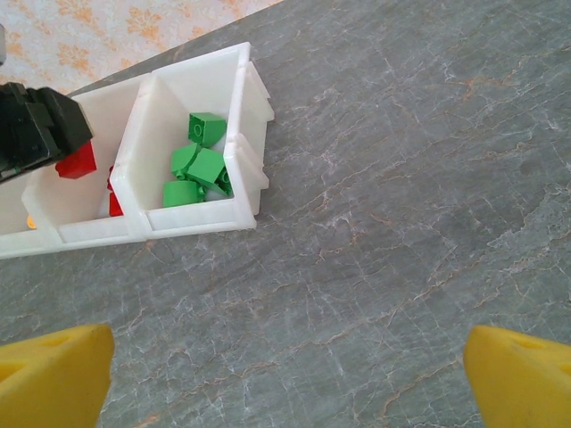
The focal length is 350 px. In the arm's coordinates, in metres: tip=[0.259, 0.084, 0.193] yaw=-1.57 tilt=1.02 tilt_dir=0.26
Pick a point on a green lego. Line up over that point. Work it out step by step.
Green lego: at (185, 192)
Spot straight below the gripper: (388, 381)
Gap right in the picture: about -0.175 m
Gap up in the picture: about 0.176 m
Picture right, in the arm's axes = (cos(yaw), sin(yaw)) = (cos(-1.57), sin(-1.57)) = (0.001, -1.000)
Picture up, in the arm's axes = (-sin(yaw), cos(yaw)) = (1.000, 0.001)
Move = gap right * picture right + gap up * picture up = -0.175 * (0.001, -1.000) + 0.176 * (1.000, 0.001) = (0.176, 0.175) m
New position = tip + move = (0.259, 0.084) + (0.176, 0.175) = (0.435, 0.259) m
Length of the move = sqrt(0.176^2 + 0.175^2) = 0.248 m
Lined up before the move (within 0.02 m)? 0.248 >= 0.02, so no
